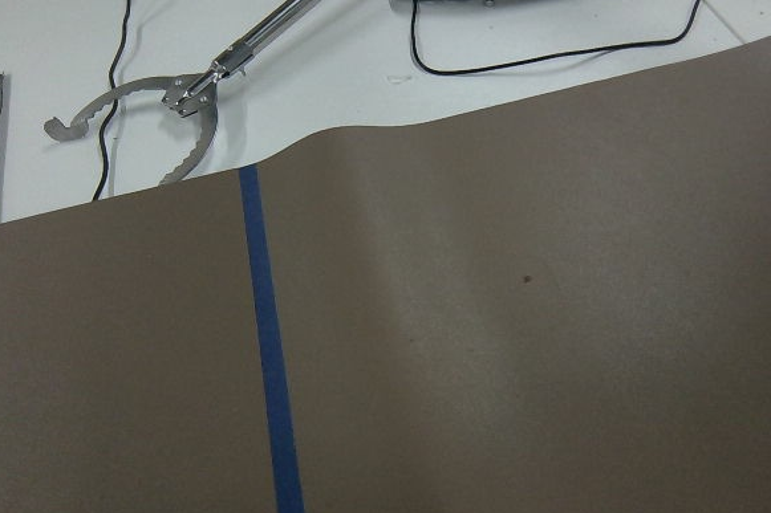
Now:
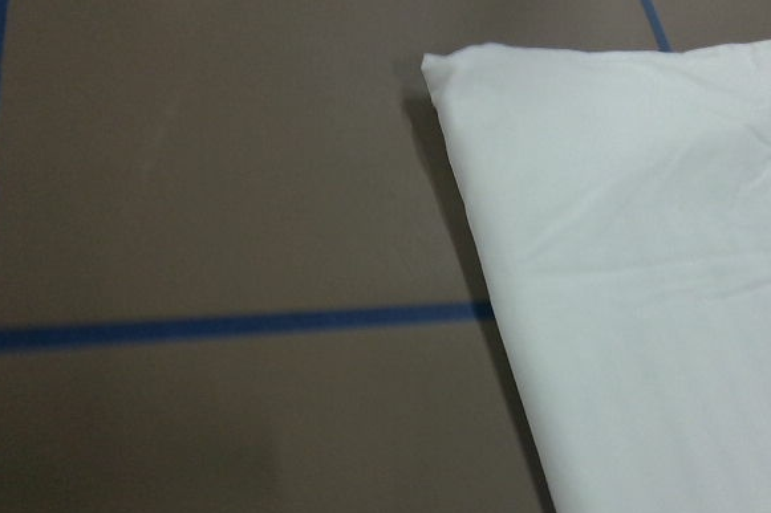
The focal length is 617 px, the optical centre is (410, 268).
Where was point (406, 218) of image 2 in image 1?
out of view
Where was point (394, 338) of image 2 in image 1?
out of view
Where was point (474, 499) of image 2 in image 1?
out of view
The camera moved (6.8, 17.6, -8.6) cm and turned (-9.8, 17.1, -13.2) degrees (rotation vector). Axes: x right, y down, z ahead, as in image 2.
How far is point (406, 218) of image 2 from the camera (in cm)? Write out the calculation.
Same point in image 1: out of view, so can't triangulate
Depth ≈ 31.4 cm
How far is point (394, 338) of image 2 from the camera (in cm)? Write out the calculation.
Same point in image 1: out of view, so can't triangulate
Depth ≈ 28.4 cm
